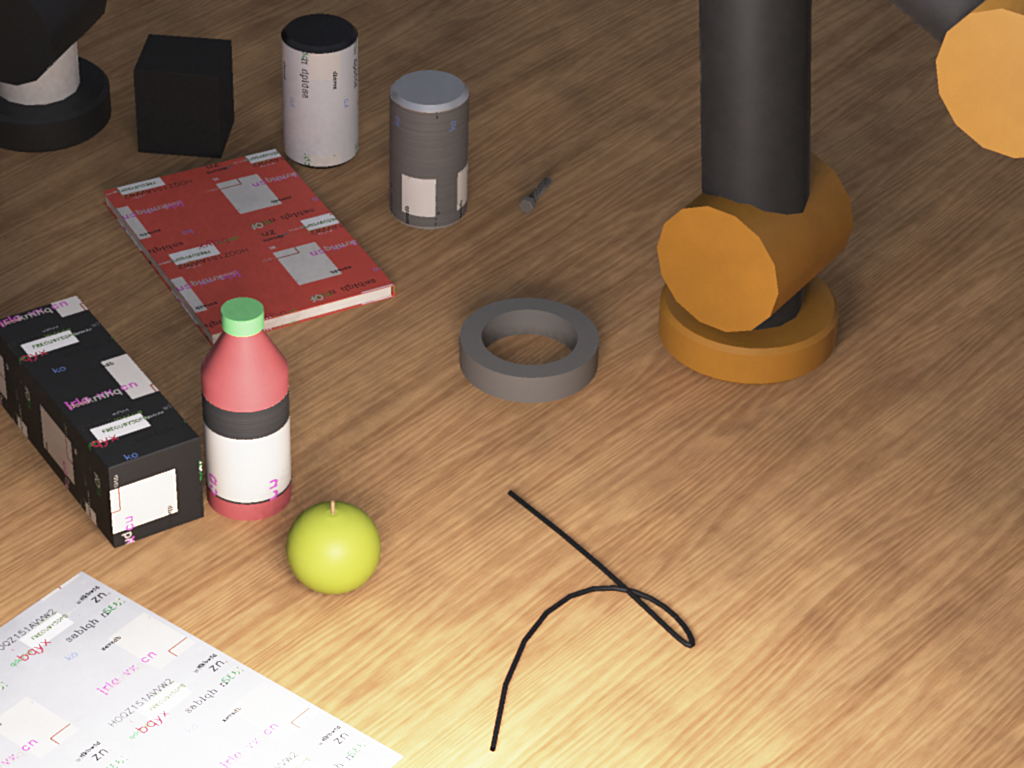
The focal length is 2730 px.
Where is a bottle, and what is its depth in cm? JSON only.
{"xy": [246, 417], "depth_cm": 194.1}
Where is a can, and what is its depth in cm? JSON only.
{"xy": [320, 90], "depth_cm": 234.2}
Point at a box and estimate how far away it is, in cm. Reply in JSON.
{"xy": [184, 96], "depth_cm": 236.8}
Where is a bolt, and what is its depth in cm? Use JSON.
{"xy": [534, 196], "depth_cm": 234.9}
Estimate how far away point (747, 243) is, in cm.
207.9
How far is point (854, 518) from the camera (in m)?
2.02
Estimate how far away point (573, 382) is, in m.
2.13
